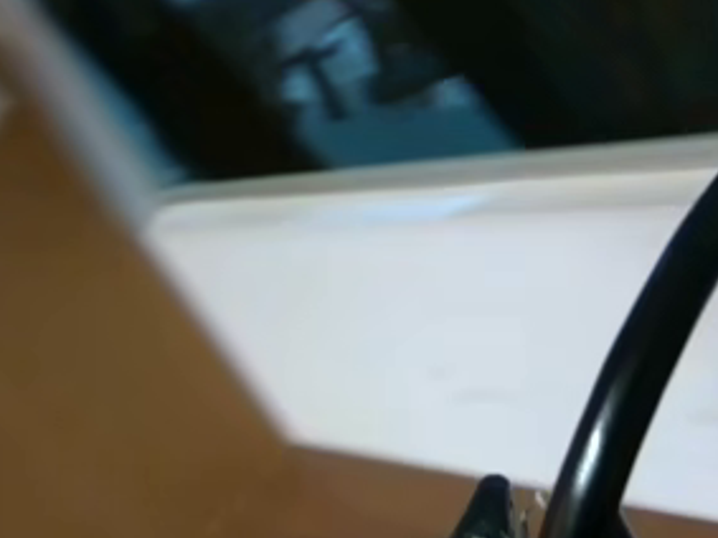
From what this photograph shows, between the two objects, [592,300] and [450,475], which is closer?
[592,300]

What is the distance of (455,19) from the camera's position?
2.304 ft

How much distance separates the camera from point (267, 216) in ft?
2.854

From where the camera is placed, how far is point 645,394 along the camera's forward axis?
7.7 cm

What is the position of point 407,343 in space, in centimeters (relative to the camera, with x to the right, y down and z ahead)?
(5.2, 7.6, 84.8)

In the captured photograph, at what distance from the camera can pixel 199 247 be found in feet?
3.256

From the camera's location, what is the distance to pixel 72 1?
1003 mm

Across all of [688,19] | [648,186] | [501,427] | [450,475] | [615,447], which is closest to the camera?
[615,447]

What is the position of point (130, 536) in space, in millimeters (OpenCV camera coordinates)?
(-256, 309, 1022)

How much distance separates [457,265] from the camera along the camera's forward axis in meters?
0.727

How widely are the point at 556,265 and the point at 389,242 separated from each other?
176 mm

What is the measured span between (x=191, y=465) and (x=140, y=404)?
10.1cm

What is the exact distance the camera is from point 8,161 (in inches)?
38.64

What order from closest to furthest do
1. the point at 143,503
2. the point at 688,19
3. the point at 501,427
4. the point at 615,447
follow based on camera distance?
the point at 615,447
the point at 688,19
the point at 501,427
the point at 143,503

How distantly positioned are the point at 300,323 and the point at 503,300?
0.307 m

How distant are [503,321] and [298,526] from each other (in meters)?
0.425

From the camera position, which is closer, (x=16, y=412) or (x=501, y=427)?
(x=501, y=427)

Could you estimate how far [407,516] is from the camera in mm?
930

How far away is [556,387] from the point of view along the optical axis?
74.1 centimetres

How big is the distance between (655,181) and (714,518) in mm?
354

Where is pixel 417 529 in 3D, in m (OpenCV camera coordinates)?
(0.067, 0.283, 0.905)

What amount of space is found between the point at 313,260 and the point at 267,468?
0.392 m

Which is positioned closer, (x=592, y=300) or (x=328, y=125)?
(x=592, y=300)
